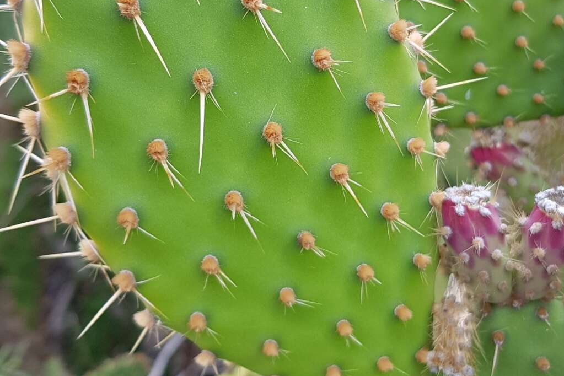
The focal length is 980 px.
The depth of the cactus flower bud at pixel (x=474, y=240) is 33 cm.
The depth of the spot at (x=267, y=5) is 28 cm.
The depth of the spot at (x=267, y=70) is 29 cm.
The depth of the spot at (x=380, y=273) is 33 cm.
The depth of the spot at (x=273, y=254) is 31 cm.
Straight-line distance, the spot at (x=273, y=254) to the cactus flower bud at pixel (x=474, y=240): 7 cm.
